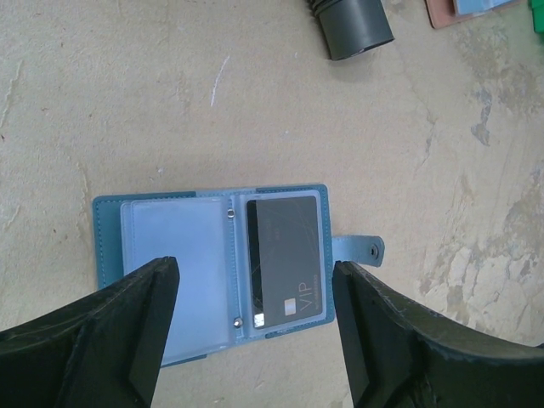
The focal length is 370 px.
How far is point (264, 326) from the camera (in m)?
0.245
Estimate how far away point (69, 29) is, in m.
0.197
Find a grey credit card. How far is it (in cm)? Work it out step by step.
Pixel: (282, 218)
Edge pixels: (281, 198), (288, 321)
Size in the image = sqrt((288 - 281)**2 + (321 - 198)**2) = 123 px
Real size ~ 8.5 cm
Depth = focal length * real size / size in the image = 370 * 8.5 / 123 = 25.6 cm
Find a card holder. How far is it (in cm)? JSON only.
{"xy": [192, 225], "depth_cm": 21.7}
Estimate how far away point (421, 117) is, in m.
0.329
